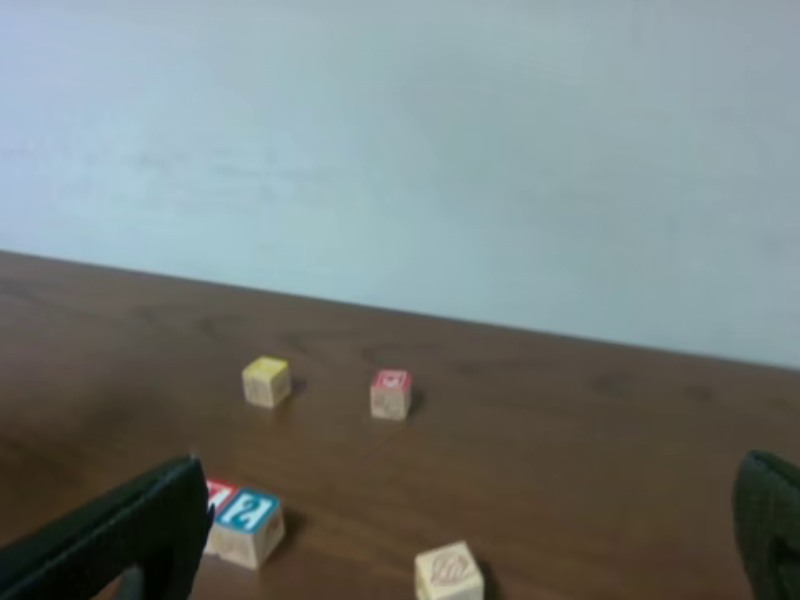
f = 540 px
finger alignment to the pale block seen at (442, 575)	Left 1.1 cm and down 19.0 cm
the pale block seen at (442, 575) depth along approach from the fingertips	13.3 cm
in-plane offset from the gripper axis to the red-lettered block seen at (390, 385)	Left 6.2 cm and down 18.8 cm
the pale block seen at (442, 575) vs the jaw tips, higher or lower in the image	Lower
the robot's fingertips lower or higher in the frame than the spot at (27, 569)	Higher
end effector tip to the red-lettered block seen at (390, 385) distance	37.2 cm
